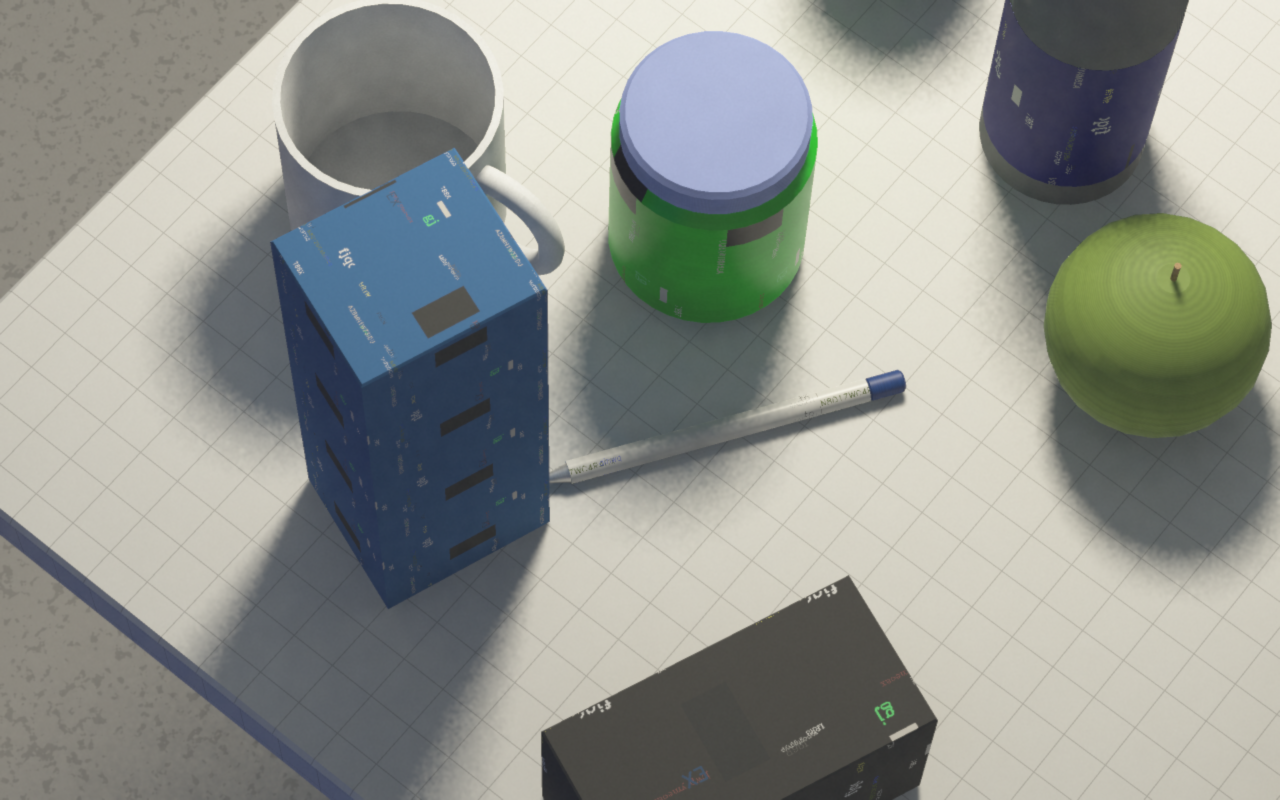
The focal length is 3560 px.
The distance between the camera and the mug at (395,112) comes out to 1.40 meters.
Depth-wise, of the box at (419,375) and the point at (113,162), the nearer is the box at (419,375).
Measured from the camera, the jar at (711,176) is 1.28 meters away.
